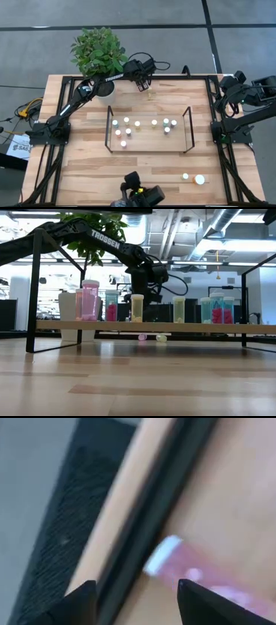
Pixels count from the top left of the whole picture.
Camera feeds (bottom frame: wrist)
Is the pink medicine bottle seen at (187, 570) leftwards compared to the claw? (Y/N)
N

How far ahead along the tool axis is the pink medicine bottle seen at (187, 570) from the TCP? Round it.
0.04 metres

